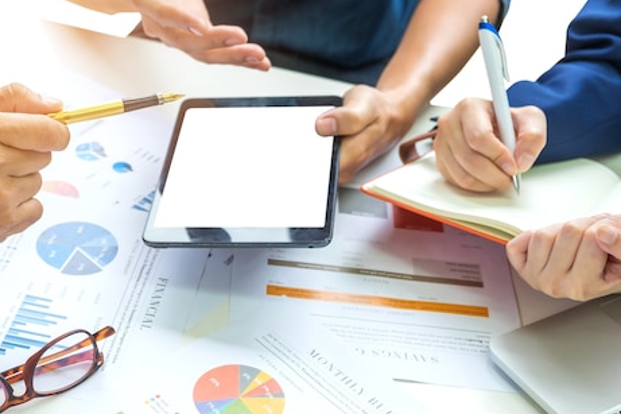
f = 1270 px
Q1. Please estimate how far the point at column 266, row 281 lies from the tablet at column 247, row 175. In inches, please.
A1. About 3.1 inches apart.

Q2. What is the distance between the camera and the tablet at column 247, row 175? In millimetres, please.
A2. 906 millimetres.

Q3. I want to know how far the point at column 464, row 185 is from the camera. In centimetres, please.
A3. I'd estimate 91.2 centimetres.

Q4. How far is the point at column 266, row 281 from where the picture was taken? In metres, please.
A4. Roughly 0.882 metres from the viewpoint.

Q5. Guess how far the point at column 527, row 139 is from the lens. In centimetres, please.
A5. It's about 90.1 centimetres away.

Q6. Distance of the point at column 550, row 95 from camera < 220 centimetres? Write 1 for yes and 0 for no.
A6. 1

